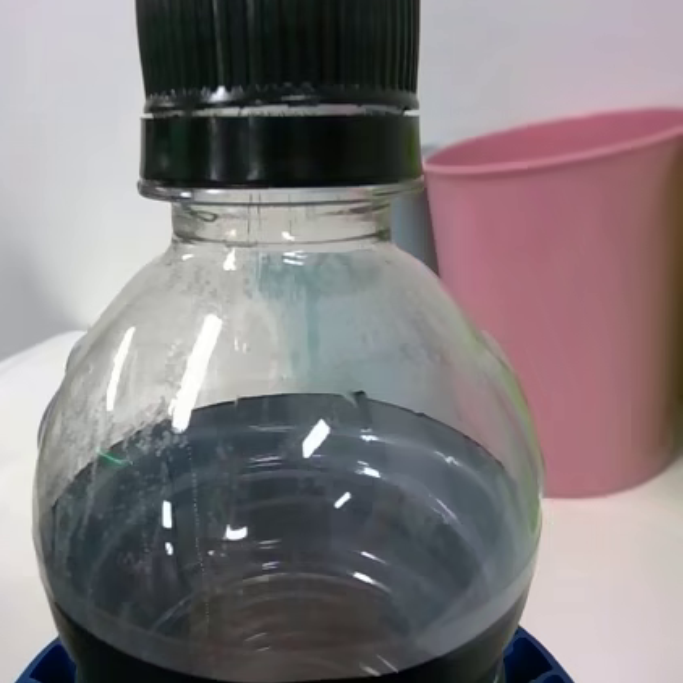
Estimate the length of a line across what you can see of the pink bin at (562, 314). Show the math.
True span ~ 27.2 cm
Edge pixels: (551, 121), (593, 496)
Span in the image = sqrt((593 - 551)**2 + (496 - 121)**2) = 377 px
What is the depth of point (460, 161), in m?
0.466
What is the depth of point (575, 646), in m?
0.335
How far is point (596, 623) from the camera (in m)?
0.345
